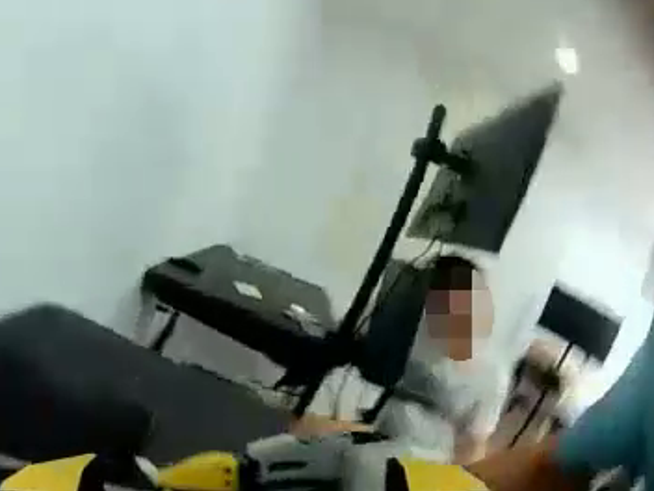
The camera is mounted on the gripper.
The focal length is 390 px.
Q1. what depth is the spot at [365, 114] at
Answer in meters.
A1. 2.306m

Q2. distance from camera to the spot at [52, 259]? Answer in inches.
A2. 22.3in

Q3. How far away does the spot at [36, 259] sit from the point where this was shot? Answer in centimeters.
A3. 51.3cm

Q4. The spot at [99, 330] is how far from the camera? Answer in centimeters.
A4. 59.7cm

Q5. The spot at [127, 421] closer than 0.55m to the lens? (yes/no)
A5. Yes

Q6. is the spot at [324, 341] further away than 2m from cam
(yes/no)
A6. No

